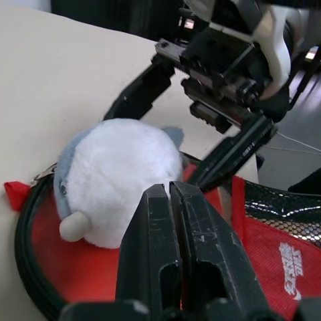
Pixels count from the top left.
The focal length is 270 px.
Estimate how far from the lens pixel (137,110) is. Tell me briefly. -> About 20.2 centimeters.
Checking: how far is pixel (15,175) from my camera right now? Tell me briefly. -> 21.1 centimeters or so.
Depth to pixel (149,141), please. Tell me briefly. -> It's roughly 14.7 centimeters from the lens.
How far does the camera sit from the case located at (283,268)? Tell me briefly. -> Roughly 18.2 centimeters from the viewpoint.
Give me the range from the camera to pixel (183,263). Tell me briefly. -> Somewhere near 6.5 centimeters.
